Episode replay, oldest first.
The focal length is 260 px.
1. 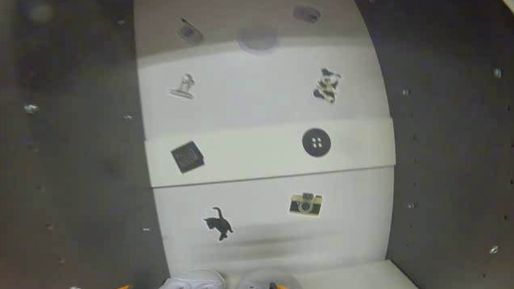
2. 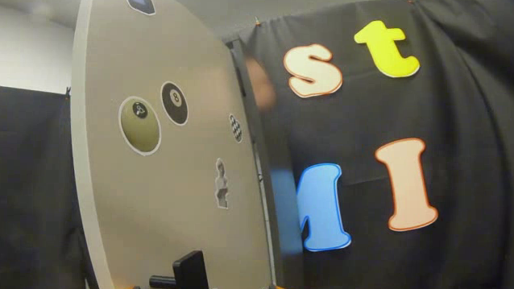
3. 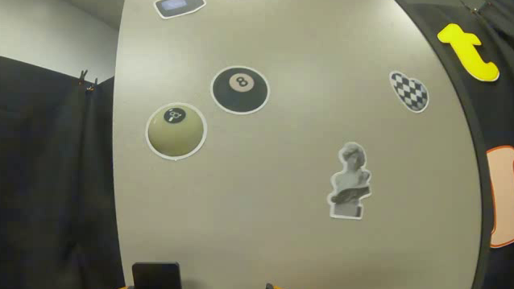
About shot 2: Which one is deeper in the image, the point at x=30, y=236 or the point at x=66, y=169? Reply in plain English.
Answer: The point at x=66, y=169 is the farther one.
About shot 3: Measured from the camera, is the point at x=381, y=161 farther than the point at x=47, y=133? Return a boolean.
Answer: false
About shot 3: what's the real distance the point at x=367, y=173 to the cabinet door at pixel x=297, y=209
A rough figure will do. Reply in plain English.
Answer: roughly 61 mm
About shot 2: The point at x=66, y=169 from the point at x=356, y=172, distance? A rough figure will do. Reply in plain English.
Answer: Around 1264 mm, point to point.
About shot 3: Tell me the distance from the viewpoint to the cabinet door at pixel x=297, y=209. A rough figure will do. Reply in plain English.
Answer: Approximately 173 mm.
